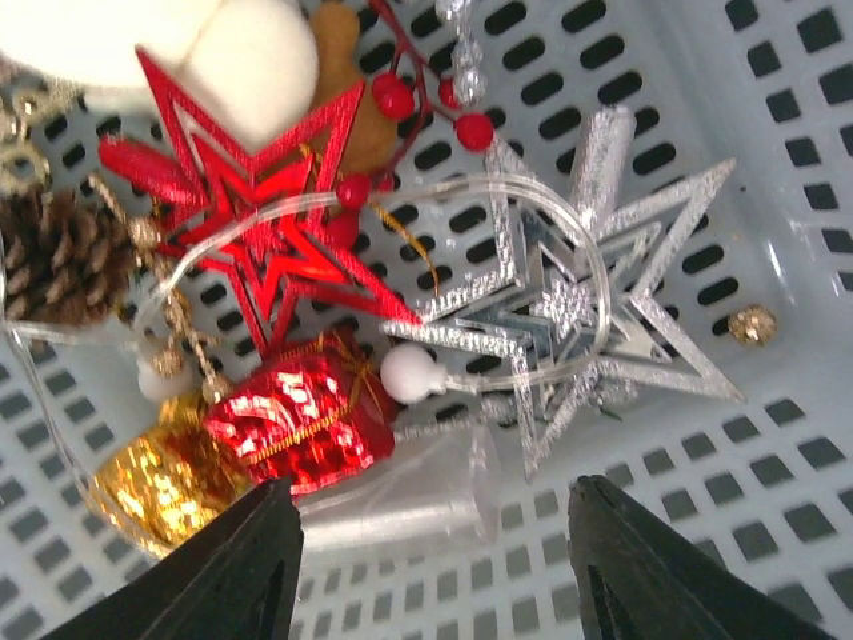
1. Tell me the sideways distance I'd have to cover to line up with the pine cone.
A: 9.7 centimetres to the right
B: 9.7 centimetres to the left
B
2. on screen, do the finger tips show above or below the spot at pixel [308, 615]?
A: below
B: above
B
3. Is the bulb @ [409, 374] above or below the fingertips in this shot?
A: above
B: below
A
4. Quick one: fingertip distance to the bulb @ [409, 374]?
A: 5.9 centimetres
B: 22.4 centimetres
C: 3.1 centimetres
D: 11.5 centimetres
A
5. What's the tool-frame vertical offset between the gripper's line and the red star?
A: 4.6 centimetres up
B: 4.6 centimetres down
A
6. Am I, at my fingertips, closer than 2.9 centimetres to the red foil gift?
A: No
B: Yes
A
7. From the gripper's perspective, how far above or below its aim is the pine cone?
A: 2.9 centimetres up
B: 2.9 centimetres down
A
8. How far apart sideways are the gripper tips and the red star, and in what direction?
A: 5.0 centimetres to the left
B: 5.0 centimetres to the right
A
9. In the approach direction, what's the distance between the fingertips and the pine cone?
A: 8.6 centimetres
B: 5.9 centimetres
B
